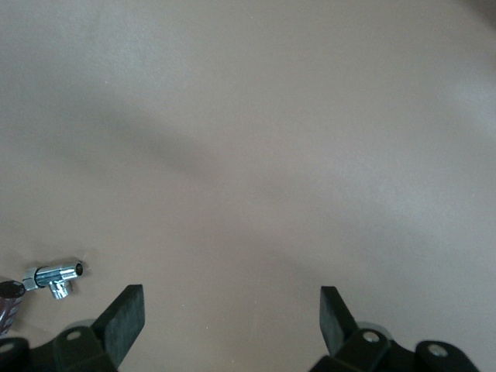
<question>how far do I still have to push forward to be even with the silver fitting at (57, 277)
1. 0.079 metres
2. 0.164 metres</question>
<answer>2</answer>
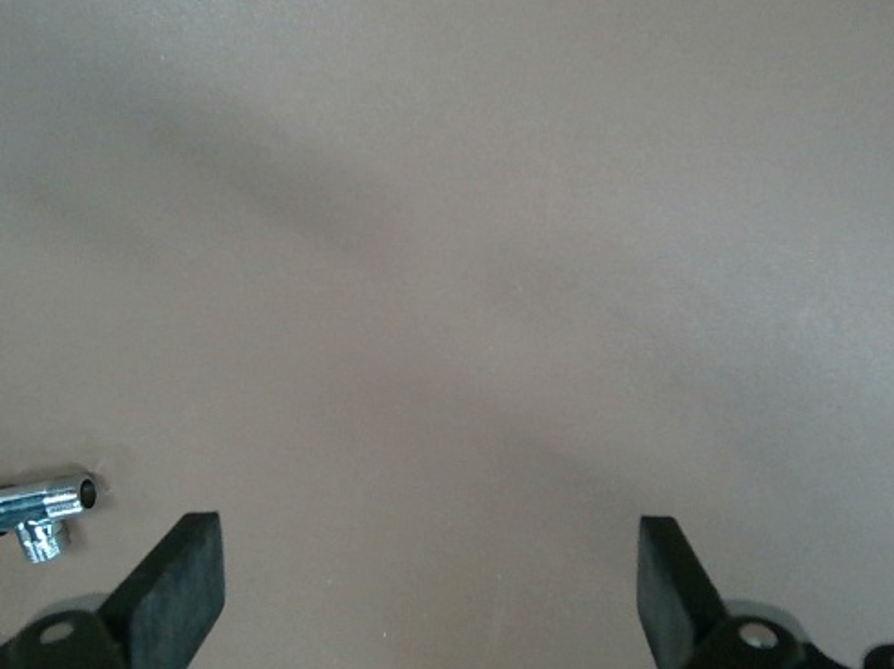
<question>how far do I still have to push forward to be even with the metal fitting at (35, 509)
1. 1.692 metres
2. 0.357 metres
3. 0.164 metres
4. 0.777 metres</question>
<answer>3</answer>
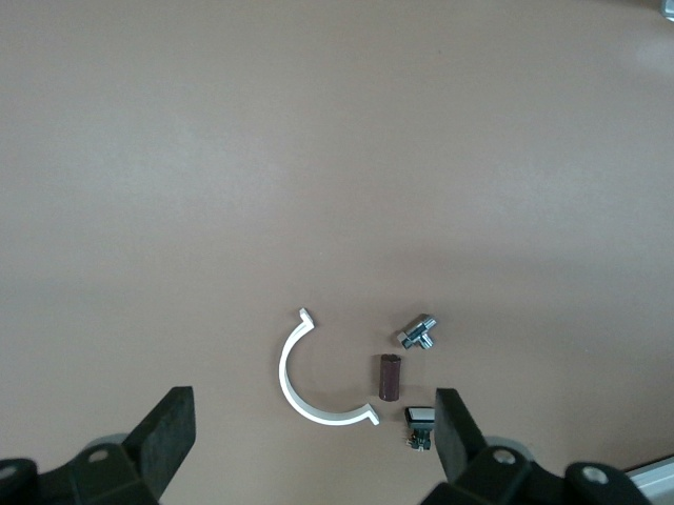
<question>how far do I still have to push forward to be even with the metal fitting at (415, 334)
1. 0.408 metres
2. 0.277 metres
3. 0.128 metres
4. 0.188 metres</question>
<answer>1</answer>
